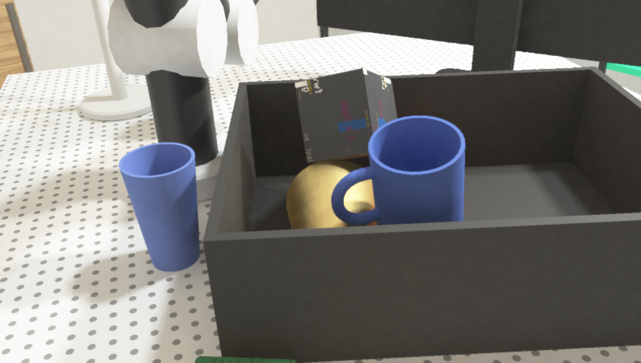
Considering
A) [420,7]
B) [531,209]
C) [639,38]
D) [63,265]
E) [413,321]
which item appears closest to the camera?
[413,321]

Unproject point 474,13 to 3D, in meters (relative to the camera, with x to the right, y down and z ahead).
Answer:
(0.221, -0.240, 0.847)

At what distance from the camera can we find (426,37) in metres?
0.899

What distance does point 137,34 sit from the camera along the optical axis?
58.5 cm

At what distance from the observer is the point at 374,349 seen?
17.91 inches

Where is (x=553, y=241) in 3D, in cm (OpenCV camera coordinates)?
(16.2, 4.2, 40.9)

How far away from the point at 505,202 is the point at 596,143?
0.122 metres

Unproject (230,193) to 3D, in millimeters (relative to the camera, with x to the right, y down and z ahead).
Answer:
(-73, 10, 482)

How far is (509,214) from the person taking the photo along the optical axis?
2.040ft

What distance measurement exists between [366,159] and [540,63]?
49.8 cm

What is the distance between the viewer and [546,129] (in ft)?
2.267

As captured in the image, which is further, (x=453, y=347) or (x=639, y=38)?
(x=639, y=38)

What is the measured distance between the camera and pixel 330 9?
96.0 centimetres

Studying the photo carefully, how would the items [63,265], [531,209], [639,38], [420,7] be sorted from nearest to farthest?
[63,265] → [531,209] → [639,38] → [420,7]

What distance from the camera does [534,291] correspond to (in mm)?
431

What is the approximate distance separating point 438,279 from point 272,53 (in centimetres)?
78.9

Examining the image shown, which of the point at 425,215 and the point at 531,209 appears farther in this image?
the point at 531,209

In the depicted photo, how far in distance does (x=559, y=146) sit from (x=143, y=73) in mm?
484

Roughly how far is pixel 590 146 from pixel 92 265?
547mm

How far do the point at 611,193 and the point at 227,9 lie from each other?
19.03 inches

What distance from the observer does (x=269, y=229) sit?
0.612 m

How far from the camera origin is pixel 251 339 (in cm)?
44.5

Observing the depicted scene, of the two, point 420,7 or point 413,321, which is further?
point 420,7
